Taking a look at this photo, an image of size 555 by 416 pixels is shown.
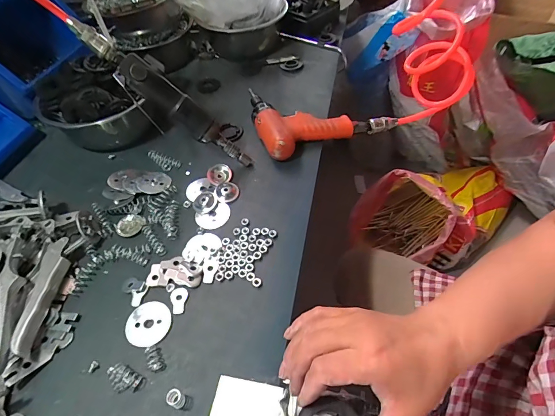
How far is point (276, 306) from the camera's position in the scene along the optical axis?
0.352 m

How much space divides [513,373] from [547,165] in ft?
2.691

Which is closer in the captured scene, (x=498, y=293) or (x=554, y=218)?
(x=498, y=293)

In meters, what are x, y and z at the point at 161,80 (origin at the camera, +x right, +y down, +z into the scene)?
(-0.146, -0.160, 0.410)

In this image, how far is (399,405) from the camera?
0.224m

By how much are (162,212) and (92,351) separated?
17.5 centimetres

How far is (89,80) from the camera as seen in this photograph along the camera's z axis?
1.632 ft

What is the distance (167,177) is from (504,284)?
0.429 meters

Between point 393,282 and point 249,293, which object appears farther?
point 393,282

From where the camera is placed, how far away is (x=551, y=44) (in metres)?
1.095

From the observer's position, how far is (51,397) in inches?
12.19

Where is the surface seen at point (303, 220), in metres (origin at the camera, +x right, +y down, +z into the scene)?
(0.034, 0.016, 0.425)

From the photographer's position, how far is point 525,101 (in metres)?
0.949

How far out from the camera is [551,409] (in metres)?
0.237

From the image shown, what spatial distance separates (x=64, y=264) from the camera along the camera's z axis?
37.3cm

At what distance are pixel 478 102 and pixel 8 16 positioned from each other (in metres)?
1.196

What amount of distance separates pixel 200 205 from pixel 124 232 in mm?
100

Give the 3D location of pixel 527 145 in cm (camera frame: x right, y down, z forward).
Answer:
(74.7, -18.6, 97.2)

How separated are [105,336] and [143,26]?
535 mm

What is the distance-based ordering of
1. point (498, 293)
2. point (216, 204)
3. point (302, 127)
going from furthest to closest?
point (302, 127) > point (216, 204) > point (498, 293)

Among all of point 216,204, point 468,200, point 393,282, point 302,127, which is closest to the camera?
point 216,204

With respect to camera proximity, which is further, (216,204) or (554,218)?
(216,204)

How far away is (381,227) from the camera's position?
3.399 feet
